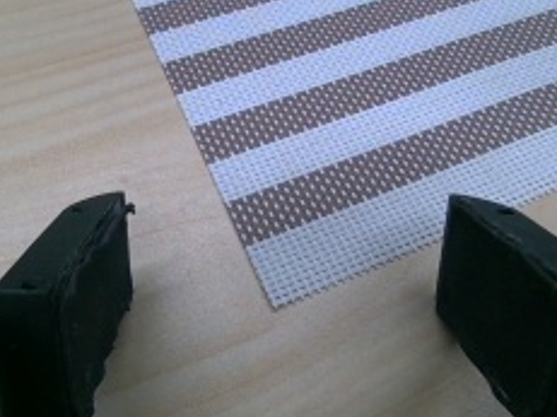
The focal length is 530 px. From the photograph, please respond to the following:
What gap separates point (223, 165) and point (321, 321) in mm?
43

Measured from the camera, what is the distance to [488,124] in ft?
0.435

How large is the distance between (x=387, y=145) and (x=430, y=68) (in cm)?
2.9

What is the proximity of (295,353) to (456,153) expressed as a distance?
0.204 feet

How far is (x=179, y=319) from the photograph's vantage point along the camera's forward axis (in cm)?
10.4

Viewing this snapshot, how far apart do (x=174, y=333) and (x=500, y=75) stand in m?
0.106

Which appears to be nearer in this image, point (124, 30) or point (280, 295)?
point (280, 295)

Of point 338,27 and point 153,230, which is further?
point 338,27

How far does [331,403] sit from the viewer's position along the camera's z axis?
0.098m

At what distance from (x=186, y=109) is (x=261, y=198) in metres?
0.032

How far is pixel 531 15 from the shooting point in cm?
15.3

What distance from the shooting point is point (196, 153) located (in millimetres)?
124

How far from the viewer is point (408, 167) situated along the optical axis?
12.5 centimetres

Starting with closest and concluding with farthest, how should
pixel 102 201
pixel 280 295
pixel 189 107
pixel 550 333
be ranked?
pixel 550 333, pixel 102 201, pixel 280 295, pixel 189 107

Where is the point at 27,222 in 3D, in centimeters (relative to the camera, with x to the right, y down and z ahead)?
(-5.5, 0.3, 11.2)

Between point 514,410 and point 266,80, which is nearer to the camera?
point 514,410

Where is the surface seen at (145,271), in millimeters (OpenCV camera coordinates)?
(-28, 13, 108)

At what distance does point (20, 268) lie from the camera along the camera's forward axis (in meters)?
0.068

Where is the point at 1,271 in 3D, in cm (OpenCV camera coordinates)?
(-5.8, 1.3, 10.6)

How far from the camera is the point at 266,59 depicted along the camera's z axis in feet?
0.457

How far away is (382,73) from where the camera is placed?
0.456 feet

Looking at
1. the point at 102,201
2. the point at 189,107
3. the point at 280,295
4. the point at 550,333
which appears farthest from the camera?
the point at 189,107

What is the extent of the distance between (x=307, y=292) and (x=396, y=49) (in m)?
0.075
